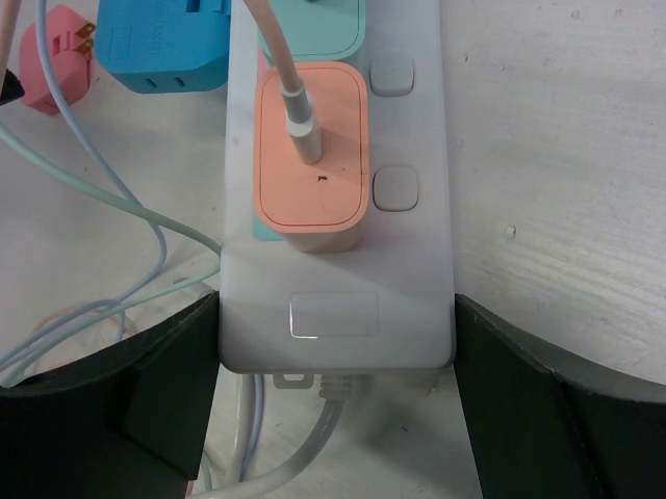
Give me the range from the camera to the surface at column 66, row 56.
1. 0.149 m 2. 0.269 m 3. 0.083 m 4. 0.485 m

2. 0.269 m

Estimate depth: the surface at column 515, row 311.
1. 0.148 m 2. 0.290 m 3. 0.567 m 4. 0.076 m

1. 0.148 m

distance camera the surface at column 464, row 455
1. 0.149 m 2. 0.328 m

1. 0.149 m

